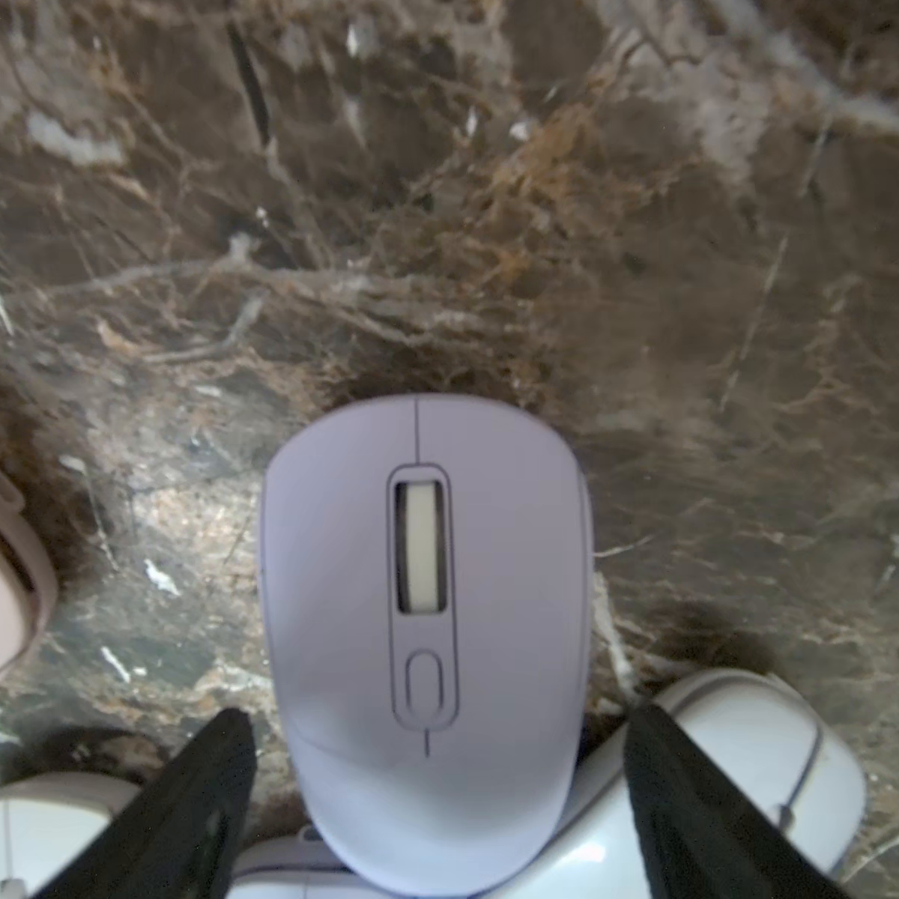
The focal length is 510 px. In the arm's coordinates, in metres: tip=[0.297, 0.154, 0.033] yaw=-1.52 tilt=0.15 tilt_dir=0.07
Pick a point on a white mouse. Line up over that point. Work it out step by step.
White mouse: at (425, 522)
Where the gripper would land: (442, 734)
Offset right in the image ≈ -0.003 m
Offset up in the image ≈ 0.041 m
Image right, in the arm's axes = (cos(yaw), sin(yaw)) = (cos(-1.52), sin(-1.52)) = (0.051, -0.999)
Image up, in the arm's axes = (-sin(yaw), cos(yaw)) = (0.999, 0.051)
Move = offset right × image right + offset up × image up = -0.003 × (0.051, -0.999) + 0.041 × (0.999, 0.051) = (0.041, 0.005) m
Target = tip + move = (0.297, 0.154) + (0.041, 0.005) = (0.338, 0.159) m
Distance to move = √(0.041² + 0.005²) = 0.041 m
Lined up already (within 0.02 m)? 0.041 ≥ 0.02, so no
